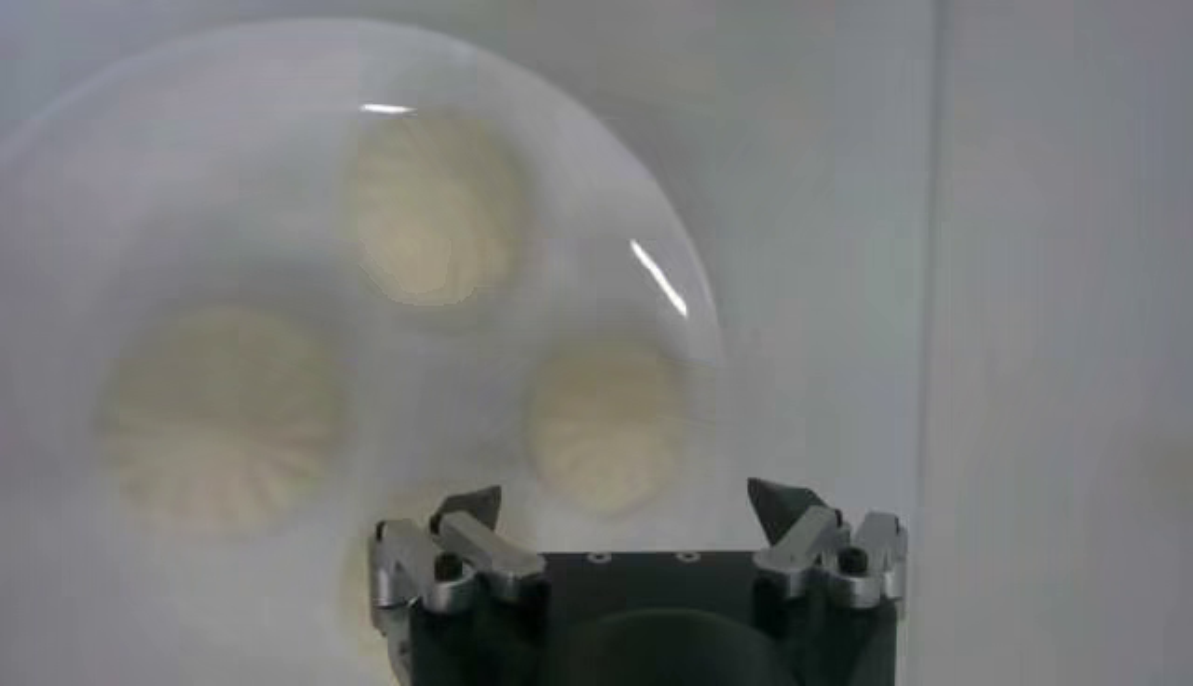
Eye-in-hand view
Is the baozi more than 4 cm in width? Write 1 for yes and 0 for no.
1
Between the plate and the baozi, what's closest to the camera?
The plate
